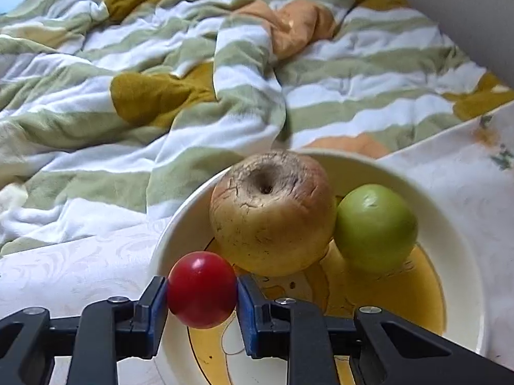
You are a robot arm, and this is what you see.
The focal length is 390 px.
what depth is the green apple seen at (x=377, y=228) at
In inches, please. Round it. roughly 8 in
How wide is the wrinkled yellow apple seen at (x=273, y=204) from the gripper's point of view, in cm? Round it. roughly 7 cm
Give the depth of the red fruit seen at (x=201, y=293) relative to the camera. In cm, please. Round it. roughly 13 cm
